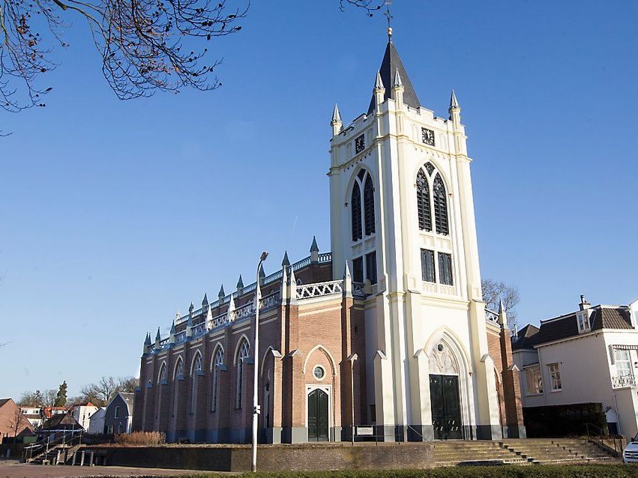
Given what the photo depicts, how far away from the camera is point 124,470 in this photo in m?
26.5

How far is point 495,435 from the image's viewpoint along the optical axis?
1280 inches

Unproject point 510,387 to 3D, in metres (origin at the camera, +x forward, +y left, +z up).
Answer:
(35.17, -11.15, -8.68)

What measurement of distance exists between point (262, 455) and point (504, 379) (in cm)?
1811

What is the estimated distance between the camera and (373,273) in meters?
35.4

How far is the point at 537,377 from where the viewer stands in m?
42.9

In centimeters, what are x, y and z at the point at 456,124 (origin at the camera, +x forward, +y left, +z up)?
(3935, -894, 745)

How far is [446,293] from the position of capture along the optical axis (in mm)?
35066

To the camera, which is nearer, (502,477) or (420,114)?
(502,477)

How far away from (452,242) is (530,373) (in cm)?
1371

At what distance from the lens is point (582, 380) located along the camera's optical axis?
125ft

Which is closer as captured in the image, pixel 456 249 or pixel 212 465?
pixel 212 465

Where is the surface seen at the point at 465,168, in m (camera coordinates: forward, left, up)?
(38.43, -9.31, 4.46)

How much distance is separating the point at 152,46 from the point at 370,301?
89.1ft

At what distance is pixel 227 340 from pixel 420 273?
13220 millimetres

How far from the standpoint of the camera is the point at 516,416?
3439cm

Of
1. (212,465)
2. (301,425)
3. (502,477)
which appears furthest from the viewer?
(301,425)

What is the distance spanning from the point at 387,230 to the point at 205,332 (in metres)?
16.3

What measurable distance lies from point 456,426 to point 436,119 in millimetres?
18780

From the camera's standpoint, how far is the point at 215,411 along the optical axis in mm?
38997

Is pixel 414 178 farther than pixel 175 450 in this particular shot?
Yes

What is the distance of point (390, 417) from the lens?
3065 centimetres

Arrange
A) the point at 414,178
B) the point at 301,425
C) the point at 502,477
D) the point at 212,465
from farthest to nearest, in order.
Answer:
the point at 414,178 > the point at 301,425 > the point at 212,465 > the point at 502,477
